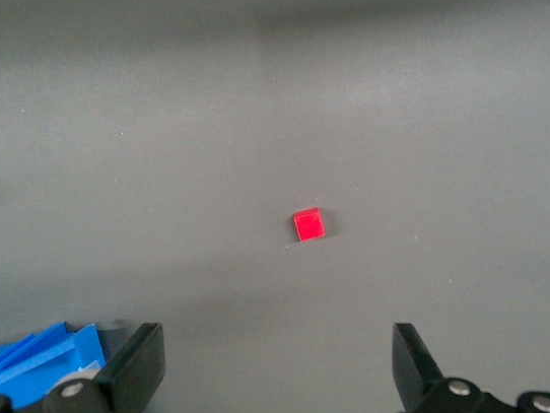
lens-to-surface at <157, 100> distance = 56.9cm.
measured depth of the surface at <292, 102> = 55.6cm.
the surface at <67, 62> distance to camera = 56.8cm.
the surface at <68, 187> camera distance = 60.1cm.
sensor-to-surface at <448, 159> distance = 55.5cm.
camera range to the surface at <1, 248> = 62.5cm.
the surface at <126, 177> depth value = 59.2cm.
